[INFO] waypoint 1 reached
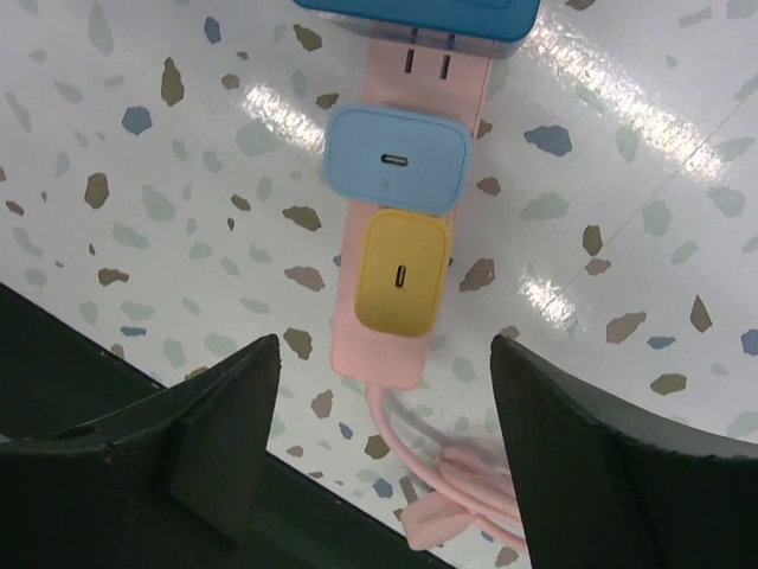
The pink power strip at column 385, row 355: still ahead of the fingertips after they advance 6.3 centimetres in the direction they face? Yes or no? No
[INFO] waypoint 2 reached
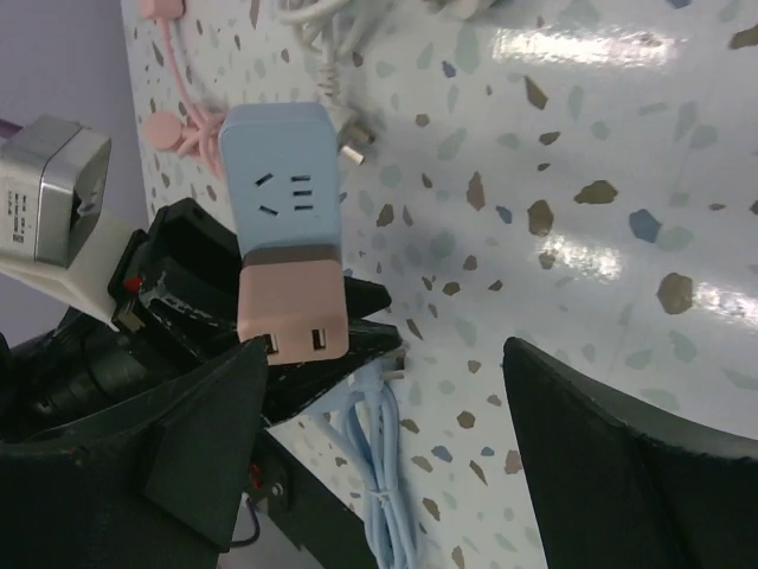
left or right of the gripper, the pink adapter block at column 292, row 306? Left
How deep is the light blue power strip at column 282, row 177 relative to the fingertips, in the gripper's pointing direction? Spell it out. Seven centimetres
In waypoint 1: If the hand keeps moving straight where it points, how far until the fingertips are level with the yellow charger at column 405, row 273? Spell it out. Two centimetres
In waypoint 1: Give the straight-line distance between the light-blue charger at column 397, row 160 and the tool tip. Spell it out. Six centimetres
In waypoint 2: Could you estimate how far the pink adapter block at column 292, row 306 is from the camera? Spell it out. Seventeen centimetres
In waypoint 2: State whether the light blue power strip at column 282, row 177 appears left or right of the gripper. Left
